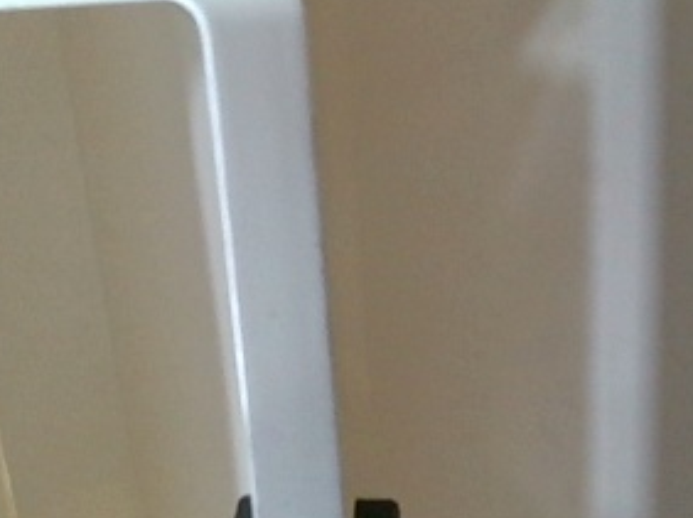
<question>Tell me how far it is between the surface at (568,254) and the drawer near (286,367). No need to be exact.</question>
<answer>13 cm</answer>
<question>Tell me how far it is between the surface at (185,15) and the surface at (234,288). No need to be exact.</question>
<answer>17 cm</answer>
<question>Tell me how far it is between the surface at (411,87) and the surface at (468,104). No need to be exact.</question>
<answer>3 cm</answer>
<question>Tell me how far it is between the surface at (556,114) and the surface at (625,394). No need to be exact.</question>
<answer>8 cm</answer>
<question>Distance from camera: which is greater, the surface at (468,104) or the drawer near (286,367)?</question>
<answer>the surface at (468,104)</answer>
<question>In this picture, how far from the camera is the surface at (234,288)? No need to be exact.</question>
<answer>12 cm</answer>
